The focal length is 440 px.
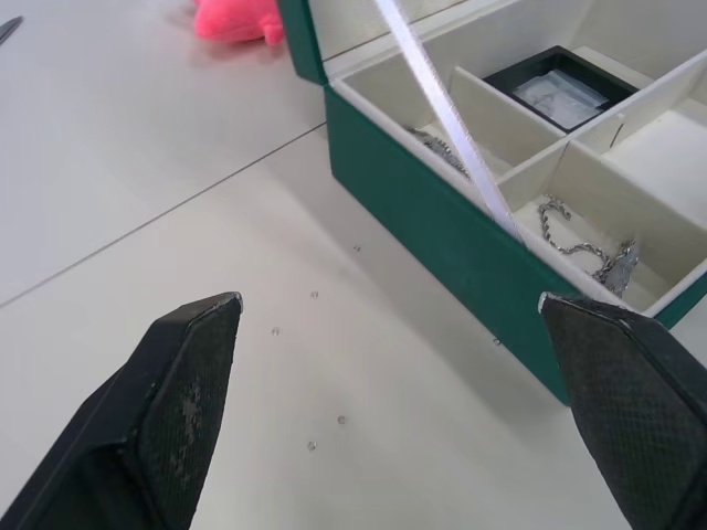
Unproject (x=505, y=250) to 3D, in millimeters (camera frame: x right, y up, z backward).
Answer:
(53, 5, -154)

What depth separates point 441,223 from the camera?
0.593 ft

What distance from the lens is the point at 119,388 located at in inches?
2.38

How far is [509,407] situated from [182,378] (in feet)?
0.481

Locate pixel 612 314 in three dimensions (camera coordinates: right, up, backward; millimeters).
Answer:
(46, -9, -77)

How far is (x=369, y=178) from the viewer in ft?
0.707

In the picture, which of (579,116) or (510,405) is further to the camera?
(579,116)

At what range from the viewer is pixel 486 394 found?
0.180 meters

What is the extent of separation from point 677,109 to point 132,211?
33.8cm

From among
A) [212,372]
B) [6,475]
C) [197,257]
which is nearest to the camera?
[212,372]

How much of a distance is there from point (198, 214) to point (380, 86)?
122 millimetres

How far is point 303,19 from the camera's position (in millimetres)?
194

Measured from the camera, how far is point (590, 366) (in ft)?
0.265

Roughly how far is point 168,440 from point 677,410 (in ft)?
0.238

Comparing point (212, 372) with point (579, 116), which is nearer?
point (212, 372)

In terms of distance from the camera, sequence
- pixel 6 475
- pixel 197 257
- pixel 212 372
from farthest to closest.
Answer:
1. pixel 197 257
2. pixel 6 475
3. pixel 212 372

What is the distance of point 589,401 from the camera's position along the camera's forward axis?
8.1 centimetres

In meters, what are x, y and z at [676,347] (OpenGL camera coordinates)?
(0.050, -0.013, -0.067)

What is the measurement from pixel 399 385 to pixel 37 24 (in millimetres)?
449

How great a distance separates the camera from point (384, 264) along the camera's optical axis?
0.721 feet

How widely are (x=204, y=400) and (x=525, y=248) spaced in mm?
116

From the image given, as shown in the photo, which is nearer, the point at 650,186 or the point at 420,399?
the point at 420,399

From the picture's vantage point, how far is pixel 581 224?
221 mm
